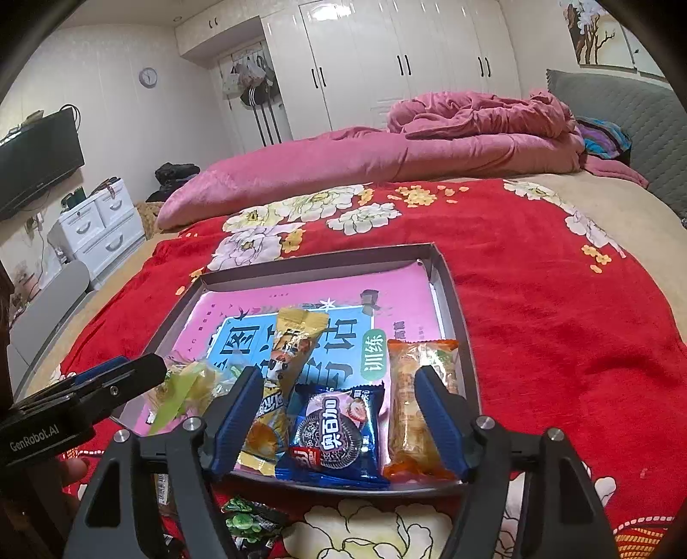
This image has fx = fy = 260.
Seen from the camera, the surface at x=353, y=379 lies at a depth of 19.3 centimetres.
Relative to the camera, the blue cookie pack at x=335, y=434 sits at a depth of 13.6 centimetres.
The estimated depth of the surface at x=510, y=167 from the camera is 52.4 centimetres.
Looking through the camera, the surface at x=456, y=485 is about 9.5 centimetres away.
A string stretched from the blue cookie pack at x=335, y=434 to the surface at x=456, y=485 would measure 7.3 centimetres.
